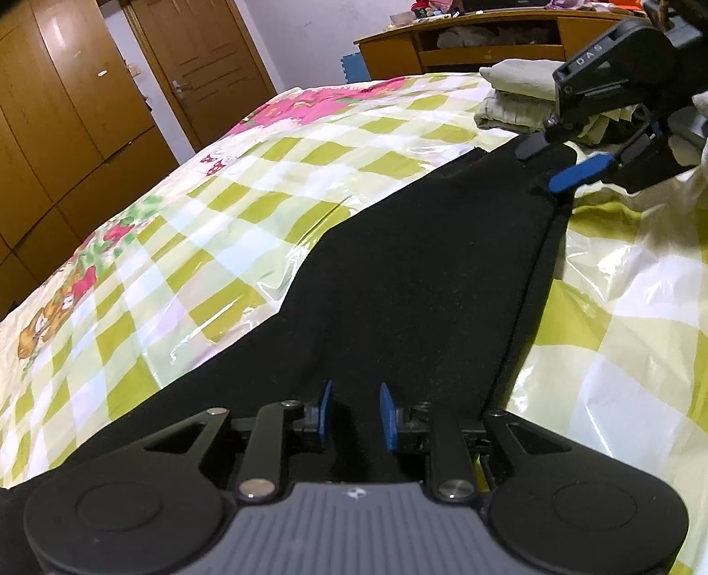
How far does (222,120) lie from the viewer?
231.9 cm

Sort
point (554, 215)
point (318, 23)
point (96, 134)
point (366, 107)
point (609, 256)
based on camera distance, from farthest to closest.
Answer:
point (318, 23)
point (96, 134)
point (366, 107)
point (554, 215)
point (609, 256)

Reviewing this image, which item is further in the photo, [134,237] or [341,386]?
[134,237]

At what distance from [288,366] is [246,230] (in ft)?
0.703

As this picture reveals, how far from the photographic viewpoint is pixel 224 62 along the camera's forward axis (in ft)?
7.020

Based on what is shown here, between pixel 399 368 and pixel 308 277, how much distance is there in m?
0.089

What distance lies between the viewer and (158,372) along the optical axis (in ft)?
0.746

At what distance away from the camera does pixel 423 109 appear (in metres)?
0.473

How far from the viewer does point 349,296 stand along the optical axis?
0.638ft

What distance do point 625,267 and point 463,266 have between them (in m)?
0.107

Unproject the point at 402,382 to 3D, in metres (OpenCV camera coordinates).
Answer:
(0.023, 0.044, 0.151)

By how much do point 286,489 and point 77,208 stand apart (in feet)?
7.349

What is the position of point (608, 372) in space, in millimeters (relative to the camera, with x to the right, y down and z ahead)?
(112, 35, 115)

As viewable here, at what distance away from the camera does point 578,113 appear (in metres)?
0.159

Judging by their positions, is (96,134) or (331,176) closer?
(331,176)

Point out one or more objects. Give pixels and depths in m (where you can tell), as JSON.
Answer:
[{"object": "desk", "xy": [445, 43], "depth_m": 1.027}, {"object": "wooden wardrobe", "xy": [58, 107]}, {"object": "checked bed cover", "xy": [217, 198], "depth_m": 0.455}]

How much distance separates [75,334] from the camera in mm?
350

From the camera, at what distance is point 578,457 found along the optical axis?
0.059 meters
